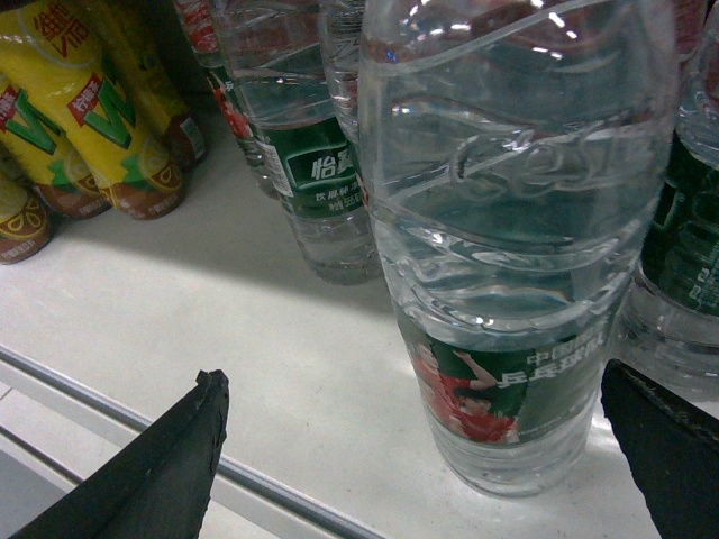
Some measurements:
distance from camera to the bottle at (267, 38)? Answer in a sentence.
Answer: It's about 7.4 inches away.
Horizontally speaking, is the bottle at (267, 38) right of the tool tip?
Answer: No.
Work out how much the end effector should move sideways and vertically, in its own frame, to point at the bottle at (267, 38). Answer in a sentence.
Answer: The gripper should go 2.1 inches left and 2.5 inches up.
